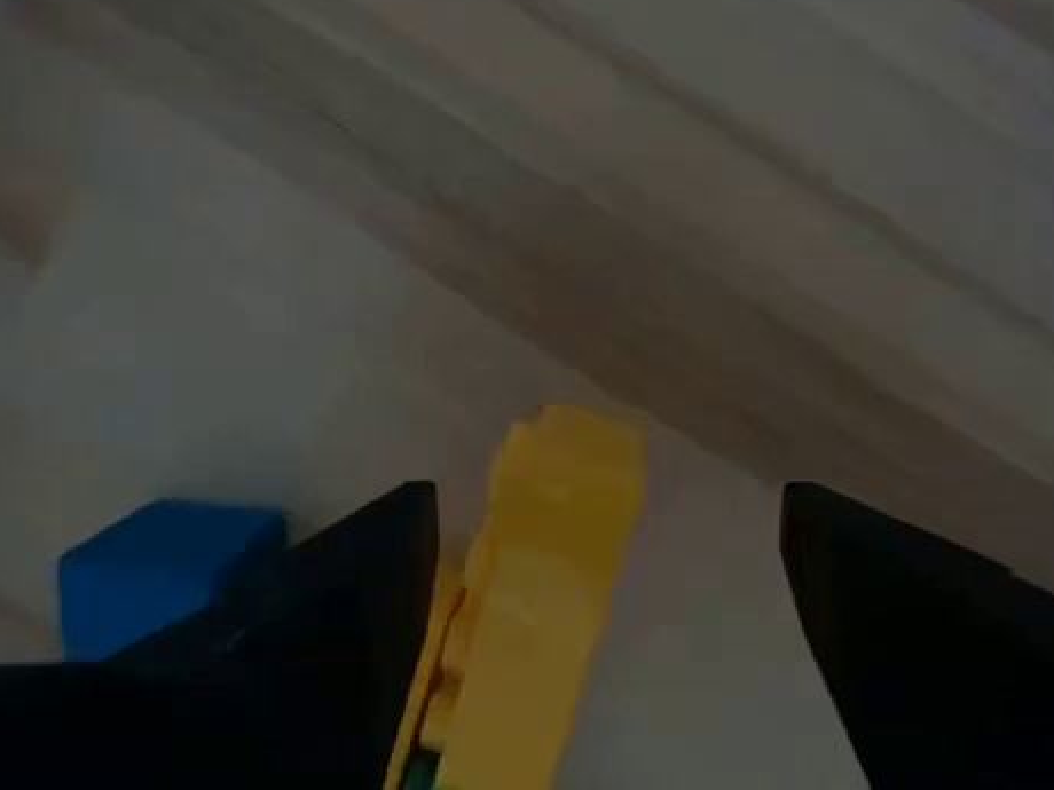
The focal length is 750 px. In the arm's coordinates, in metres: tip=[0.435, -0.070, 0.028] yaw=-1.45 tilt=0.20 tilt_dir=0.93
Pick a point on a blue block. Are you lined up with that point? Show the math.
Blue block: at (150, 571)
Going straight down, the gripper lands at: (619, 498)
Gap right in the image: about -0.078 m
Gap up in the image: about -0.017 m
Image right, in the arm's axes = (cos(yaw), sin(yaw)) = (cos(-1.45), sin(-1.45)) = (0.121, -0.993)
Image up, in the arm's axes = (-sin(yaw), cos(yaw)) = (0.993, 0.121)
Move = gap right * image right + gap up * image up = -0.078 * (0.121, -0.993) + (-0.017) * (0.993, 0.121) = (-0.026, 0.075) m
New position = tip + move = (0.435, -0.070) + (-0.026, 0.075) = (0.409, 0.005) m
Length of the move = sqrt((-0.026)^2 + 0.075^2) = 0.079 m
Lined up (within 0.02 m)? 0.079 >= 0.02, so no
